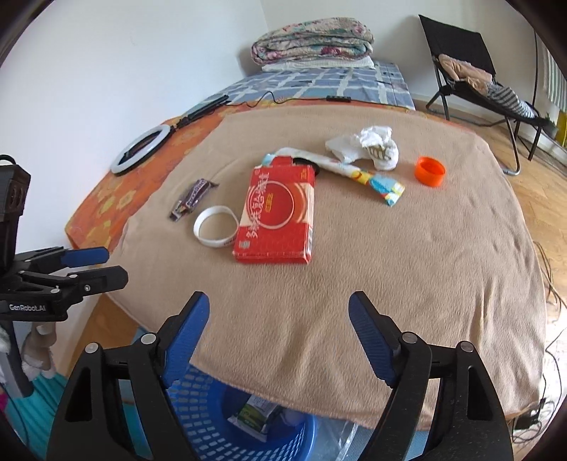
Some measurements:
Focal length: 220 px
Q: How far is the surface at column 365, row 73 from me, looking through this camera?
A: 30 inches
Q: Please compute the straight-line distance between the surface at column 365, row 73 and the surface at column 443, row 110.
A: 31 inches
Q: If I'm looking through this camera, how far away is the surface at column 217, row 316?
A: 8 inches
